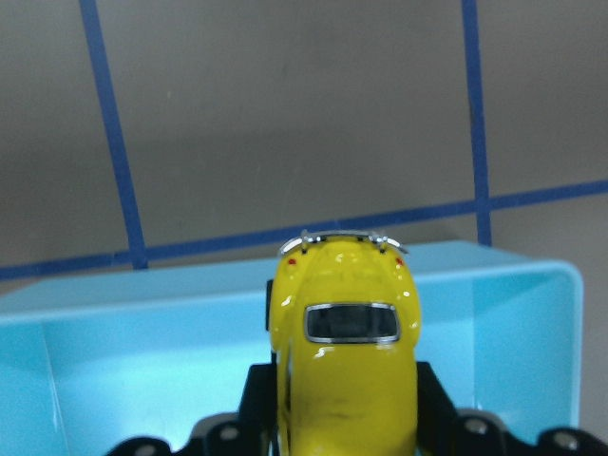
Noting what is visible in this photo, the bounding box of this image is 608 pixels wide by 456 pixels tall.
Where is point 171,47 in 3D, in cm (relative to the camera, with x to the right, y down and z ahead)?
(-8.5, -11.5, 28.0)

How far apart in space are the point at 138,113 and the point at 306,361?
0.722ft

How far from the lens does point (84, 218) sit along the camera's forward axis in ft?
0.964

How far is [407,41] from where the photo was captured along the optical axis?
290 millimetres

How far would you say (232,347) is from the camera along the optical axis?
0.309 meters

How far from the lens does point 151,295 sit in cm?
22.1

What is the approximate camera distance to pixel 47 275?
29.8cm

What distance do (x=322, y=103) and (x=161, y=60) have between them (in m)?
0.106

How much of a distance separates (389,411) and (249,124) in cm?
21.4

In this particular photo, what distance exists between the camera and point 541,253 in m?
0.322

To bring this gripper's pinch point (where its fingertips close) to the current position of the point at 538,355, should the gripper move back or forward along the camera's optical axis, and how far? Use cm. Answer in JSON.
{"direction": "forward", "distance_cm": 10.5}

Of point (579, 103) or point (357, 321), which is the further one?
point (579, 103)

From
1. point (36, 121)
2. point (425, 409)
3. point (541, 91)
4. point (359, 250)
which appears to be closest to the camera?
point (425, 409)

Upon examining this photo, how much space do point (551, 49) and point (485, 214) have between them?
11.8cm

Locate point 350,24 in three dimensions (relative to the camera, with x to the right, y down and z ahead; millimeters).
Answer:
(29, -132, 286)

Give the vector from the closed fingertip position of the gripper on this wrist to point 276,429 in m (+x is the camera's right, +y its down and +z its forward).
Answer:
(-0.021, 0.004, -0.025)

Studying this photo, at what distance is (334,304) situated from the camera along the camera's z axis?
0.137 m

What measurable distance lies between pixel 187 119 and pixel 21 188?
118mm

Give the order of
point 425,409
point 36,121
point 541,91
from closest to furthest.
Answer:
point 425,409 → point 36,121 → point 541,91

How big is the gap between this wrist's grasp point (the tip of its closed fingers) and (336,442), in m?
0.035

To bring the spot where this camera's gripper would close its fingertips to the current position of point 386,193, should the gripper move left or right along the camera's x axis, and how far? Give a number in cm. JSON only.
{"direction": "right", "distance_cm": 4.4}

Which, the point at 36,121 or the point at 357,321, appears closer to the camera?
the point at 357,321

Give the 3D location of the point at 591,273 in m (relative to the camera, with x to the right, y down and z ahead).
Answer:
(0.212, 0.033, 0.327)

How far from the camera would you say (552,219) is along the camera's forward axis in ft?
1.043

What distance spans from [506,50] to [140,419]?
359mm

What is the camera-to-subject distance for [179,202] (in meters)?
0.297

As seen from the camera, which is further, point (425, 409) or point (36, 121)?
point (36, 121)
